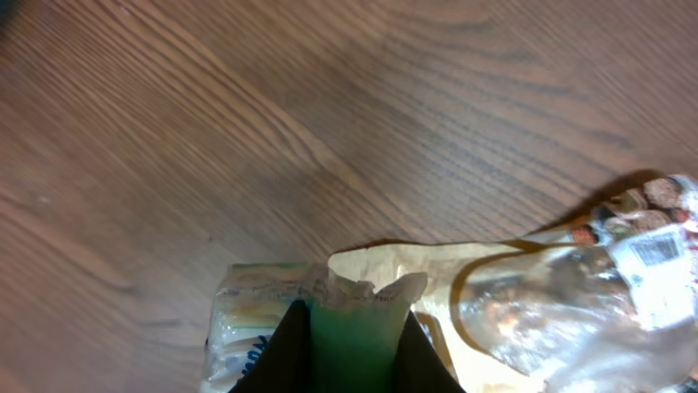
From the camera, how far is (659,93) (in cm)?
21.4

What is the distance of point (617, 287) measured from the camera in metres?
0.189

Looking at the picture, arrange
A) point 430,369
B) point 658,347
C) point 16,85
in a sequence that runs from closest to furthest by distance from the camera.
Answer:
point 430,369 → point 658,347 → point 16,85

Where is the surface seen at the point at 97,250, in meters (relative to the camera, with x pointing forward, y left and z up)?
(0.246, 0.177, -0.037)

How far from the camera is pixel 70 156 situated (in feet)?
0.778

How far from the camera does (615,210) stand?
0.669ft

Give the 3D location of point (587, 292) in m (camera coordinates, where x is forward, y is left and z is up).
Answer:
(0.196, -0.132, -0.052)

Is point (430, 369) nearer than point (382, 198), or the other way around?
point (430, 369)

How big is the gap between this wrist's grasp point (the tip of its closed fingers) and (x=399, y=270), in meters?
0.144

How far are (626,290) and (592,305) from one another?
0.70 inches

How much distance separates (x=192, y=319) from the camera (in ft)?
0.819

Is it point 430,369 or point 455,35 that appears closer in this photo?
point 430,369

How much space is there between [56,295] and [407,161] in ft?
0.874

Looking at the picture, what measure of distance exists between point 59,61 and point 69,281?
0.150m

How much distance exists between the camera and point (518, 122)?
0.724ft

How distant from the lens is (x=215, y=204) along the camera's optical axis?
23.7cm

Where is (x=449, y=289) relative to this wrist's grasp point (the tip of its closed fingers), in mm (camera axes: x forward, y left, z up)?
(126, -63, -24)

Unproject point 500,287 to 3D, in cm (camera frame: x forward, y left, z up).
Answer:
(21.5, -9.1, -5.5)

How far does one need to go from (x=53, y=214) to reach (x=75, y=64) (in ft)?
0.338

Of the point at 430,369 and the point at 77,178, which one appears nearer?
the point at 430,369

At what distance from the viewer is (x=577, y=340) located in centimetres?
20.0

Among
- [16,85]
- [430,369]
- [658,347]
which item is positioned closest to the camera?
[430,369]

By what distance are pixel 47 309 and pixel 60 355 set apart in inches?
1.42

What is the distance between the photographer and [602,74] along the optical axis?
0.214 metres

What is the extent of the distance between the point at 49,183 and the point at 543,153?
33.0cm

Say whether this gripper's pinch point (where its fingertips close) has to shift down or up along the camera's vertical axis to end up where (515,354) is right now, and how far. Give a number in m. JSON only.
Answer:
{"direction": "down", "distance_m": 0.058}

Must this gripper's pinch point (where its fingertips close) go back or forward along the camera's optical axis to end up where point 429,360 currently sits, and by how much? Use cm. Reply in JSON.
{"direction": "back", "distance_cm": 3.1}
